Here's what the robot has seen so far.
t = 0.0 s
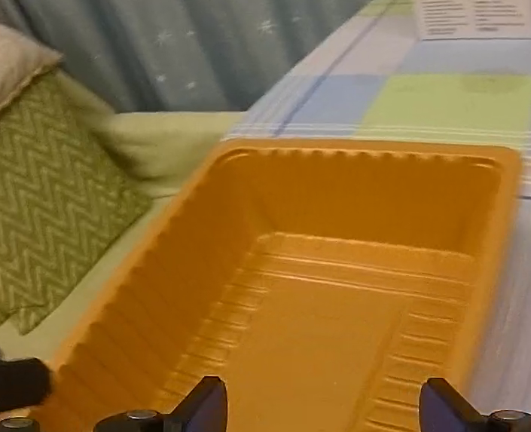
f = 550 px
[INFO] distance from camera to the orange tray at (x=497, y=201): 27 centimeters.
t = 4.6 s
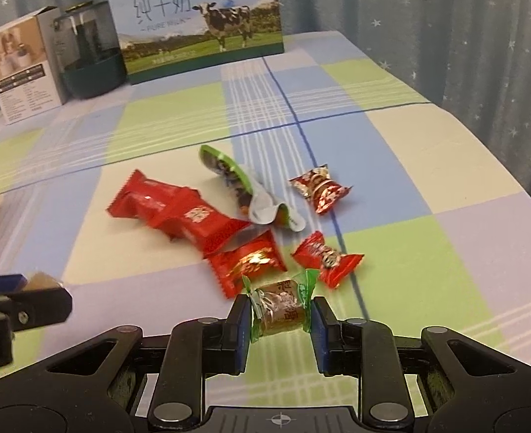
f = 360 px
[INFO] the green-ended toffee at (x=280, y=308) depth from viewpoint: 14 centimeters.
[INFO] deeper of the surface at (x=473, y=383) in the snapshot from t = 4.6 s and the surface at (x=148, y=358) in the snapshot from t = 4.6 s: The surface at (x=148, y=358) in the snapshot from t = 4.6 s.
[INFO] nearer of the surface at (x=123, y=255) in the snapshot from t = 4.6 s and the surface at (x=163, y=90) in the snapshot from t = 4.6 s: The surface at (x=123, y=255) in the snapshot from t = 4.6 s.
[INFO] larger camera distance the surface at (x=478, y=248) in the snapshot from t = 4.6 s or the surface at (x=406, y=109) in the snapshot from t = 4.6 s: The surface at (x=406, y=109) in the snapshot from t = 4.6 s.
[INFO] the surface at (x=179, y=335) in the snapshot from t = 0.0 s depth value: 35 centimeters.
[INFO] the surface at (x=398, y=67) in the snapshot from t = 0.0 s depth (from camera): 56 centimeters.
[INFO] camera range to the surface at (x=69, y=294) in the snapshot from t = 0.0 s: 103 centimeters.
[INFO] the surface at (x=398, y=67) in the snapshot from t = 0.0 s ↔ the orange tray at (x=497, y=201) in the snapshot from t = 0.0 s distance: 32 centimeters.
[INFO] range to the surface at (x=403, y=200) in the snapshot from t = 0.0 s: 34 centimeters.
